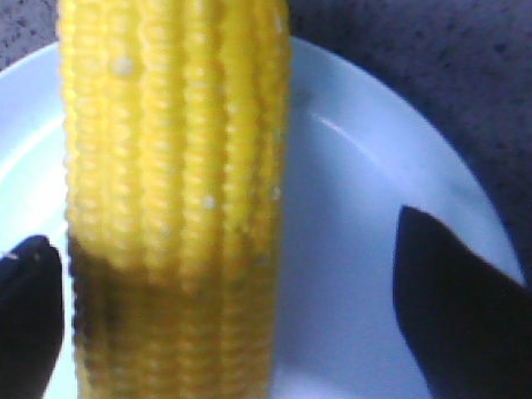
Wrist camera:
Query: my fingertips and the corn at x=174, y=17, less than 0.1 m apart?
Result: yep
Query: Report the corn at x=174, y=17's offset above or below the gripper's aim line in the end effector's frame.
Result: up by 0.051 m
